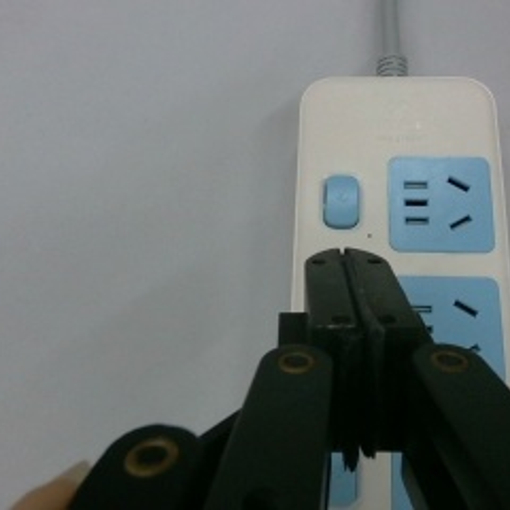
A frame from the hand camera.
the blue switch located at (341, 200) physical width	12 millimetres
real length of the blue switch located at (341, 200)	19 millimetres
measured depth of the strip located at (398, 117)	165 millimetres
